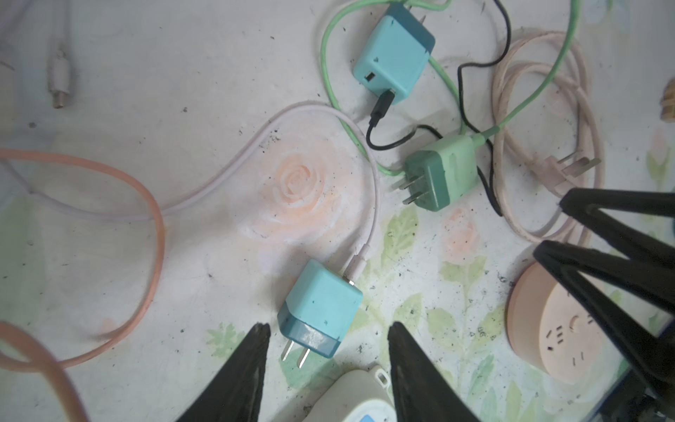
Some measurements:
In image terms, the vertical direction the black connector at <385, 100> must move to reach the blue charger plug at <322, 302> is down.
To get the blue charger plug at <322, 302> to the position of the blue charger cube at <399, 46>, move it in camera terms 2 inches right, 6 inches up and 0 inches forward.
